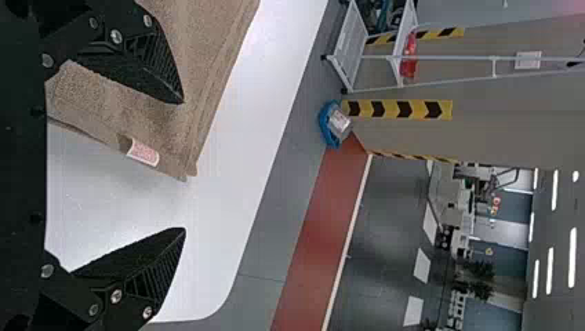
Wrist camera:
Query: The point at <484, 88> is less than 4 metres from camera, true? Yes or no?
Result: Yes
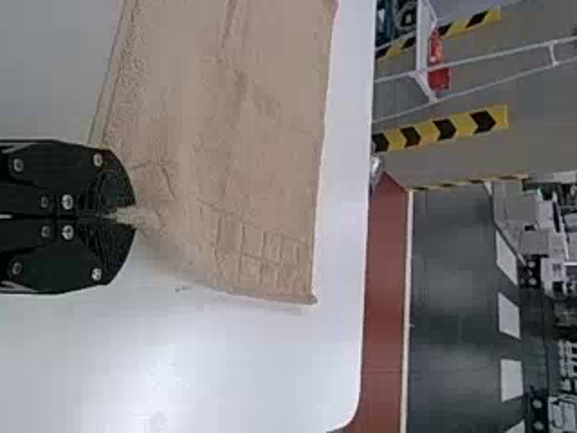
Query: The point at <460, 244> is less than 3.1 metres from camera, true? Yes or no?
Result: No
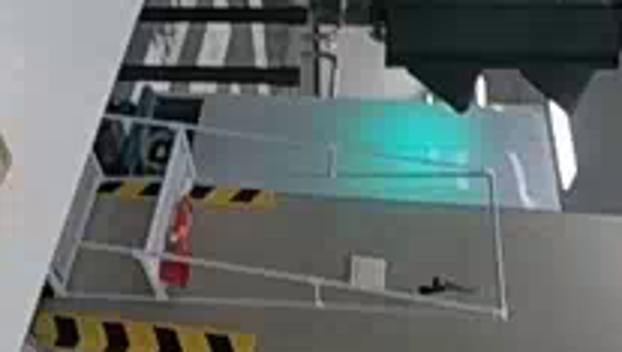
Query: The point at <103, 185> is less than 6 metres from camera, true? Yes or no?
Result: Yes
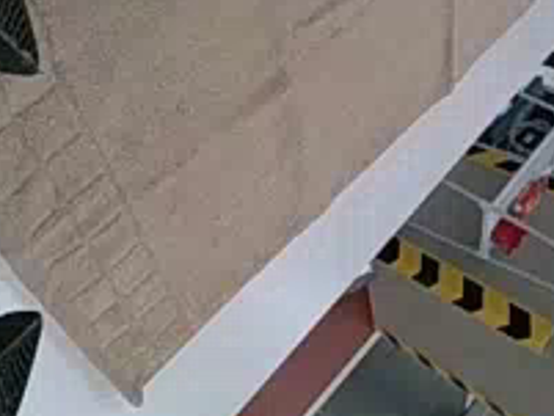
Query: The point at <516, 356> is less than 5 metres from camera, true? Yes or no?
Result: Yes
